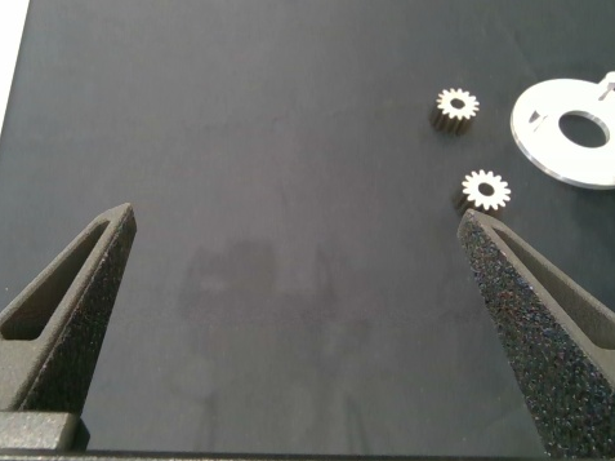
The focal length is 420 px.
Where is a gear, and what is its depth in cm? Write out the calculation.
Position in the image: (450, 118)
Opposite edges: (446, 132), (462, 91)
Apparent size = sqrt((462 - 446)^2 + (132 - 91)^2) = 44 px
Physical size ≈ 4.4 cm
Depth = focal length * physical size / apparent size = 420 * 4.4 / 44 = 42.0 cm
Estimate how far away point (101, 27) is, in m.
0.522
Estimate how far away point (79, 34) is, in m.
0.518
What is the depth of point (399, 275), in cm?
36.9
